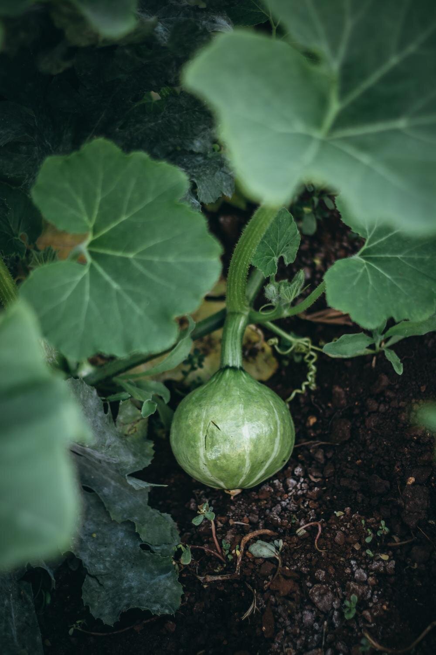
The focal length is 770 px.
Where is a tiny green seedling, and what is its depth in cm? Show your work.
Location: (210, 517)
Endpoints: (201, 505), (221, 557)
Size in pixels = √((221 - 201)² + (557 - 505)²) = 56 px
Physical size ≈ 5.3 cm
Distance from the camera = focal length · physical size / size in pixels = 770 · 5.3 / 56 = 72.9 cm
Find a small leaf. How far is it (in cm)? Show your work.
Location: (172, 356)
Endpoints: (121, 378), (195, 326)
Size in pixels = √((195 - 121)² + (378 - 326)²) = 90 px
Physical size ≈ 8.4 cm
Distance from the camera = focal length · physical size / size in pixels = 770 · 8.4 / 90 = 71.9 cm
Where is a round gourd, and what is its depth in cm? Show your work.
Location: (232, 431)
Endpoints: (171, 440), (292, 423)
Size in pixels = √((292 - 171)² + (440 - 423)²) = 122 px
Physical size ≈ 11.1 cm
Distance from the camera = focal length · physical size / size in pixels = 770 · 11.1 / 122 = 70.1 cm
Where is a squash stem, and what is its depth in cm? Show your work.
Location: (240, 287)
Endpoints: (225, 367), (259, 207)
Size in pixels = √((259 - 225)² + (367 - 207)²) = 164 px
Physical size ≈ 15.3 cm
Distance from the camera = focal length · physical size / size in pixels = 770 · 15.3 / 164 = 71.8 cm
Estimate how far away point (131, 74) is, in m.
0.682
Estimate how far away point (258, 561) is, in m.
0.687
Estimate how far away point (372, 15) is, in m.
0.509
